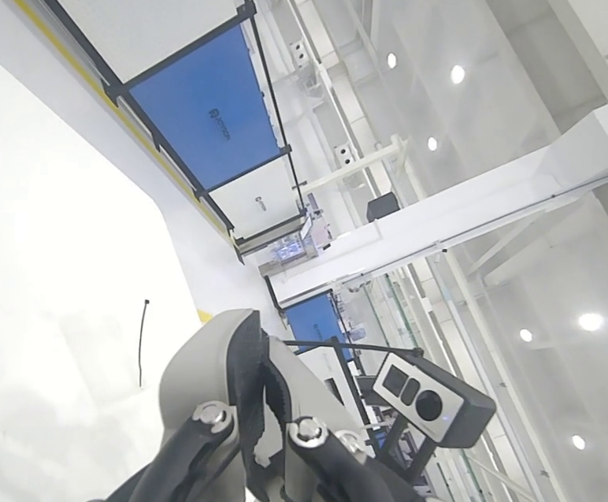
Input: closer one? point 249,151 / point 111,259
Output: point 111,259
Input: If I drew a straight line from point 591,225 to the thin black strip @ 142,344, how long would it be? No need to be exact.
Output: 4.1 m
Input: Estimate the distance between the camera and point 201,167. No need to be exact.
Output: 3.1 m
